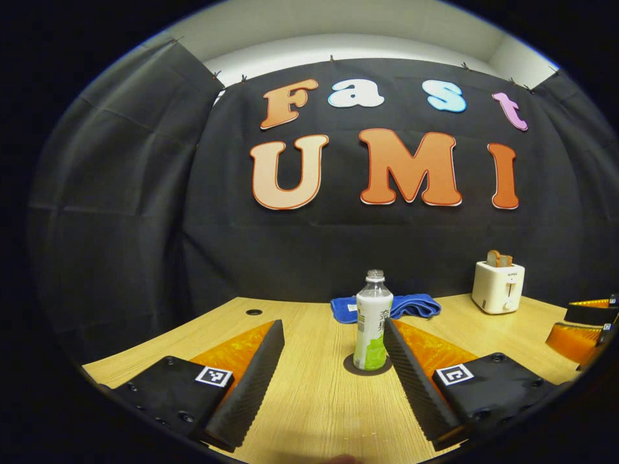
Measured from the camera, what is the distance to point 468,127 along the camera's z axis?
0.560m

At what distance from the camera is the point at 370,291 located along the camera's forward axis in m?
0.287

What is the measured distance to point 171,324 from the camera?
544mm

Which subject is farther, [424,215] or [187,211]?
[187,211]

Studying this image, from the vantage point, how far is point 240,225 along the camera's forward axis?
75.0 cm

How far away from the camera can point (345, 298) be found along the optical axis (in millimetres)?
660

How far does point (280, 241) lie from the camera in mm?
714

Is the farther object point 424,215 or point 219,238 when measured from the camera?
point 219,238

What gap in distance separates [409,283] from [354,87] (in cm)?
100.1

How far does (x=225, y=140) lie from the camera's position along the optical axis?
2.717 ft

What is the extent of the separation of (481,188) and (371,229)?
48.0cm

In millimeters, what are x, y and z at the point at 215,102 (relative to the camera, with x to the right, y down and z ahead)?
(-624, -926, 959)

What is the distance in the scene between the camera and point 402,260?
0.633 meters

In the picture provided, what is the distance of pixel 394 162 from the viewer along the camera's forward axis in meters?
0.622

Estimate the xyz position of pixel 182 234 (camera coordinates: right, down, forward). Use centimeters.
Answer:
(-54.3, 0.8, 76.2)

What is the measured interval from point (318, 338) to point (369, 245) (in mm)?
370

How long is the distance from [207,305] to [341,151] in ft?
2.851

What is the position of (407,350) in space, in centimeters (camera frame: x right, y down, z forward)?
(5.6, 8.0, 9.2)

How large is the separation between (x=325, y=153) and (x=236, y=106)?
68.6 cm

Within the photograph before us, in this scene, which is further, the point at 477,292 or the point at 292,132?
the point at 292,132

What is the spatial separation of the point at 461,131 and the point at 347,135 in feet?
1.582
